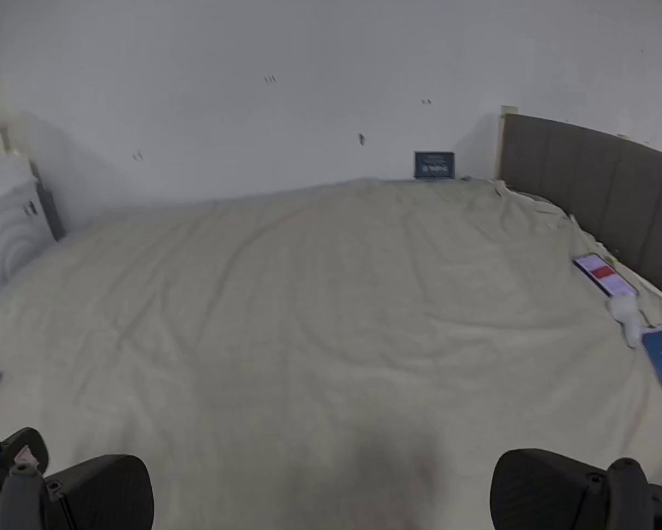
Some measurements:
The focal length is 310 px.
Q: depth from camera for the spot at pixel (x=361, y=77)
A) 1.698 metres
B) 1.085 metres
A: B
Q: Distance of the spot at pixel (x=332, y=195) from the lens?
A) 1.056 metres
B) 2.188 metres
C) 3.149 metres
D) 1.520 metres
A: A
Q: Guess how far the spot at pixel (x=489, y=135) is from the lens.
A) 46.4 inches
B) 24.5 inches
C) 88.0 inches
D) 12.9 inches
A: A
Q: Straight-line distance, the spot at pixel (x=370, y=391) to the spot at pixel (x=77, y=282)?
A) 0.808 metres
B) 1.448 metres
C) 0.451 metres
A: A
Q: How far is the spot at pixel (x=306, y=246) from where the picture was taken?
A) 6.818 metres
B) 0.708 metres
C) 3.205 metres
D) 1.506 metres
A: B
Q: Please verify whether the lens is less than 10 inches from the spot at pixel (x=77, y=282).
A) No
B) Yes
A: A
